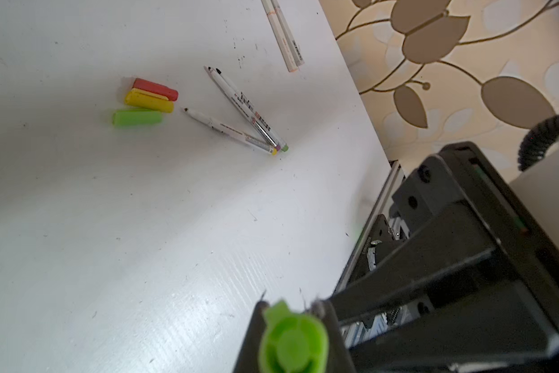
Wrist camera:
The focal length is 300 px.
What's the distance from my viewpoint to the lime green cap at column 292, row 348?
Answer: about 2.1 inches
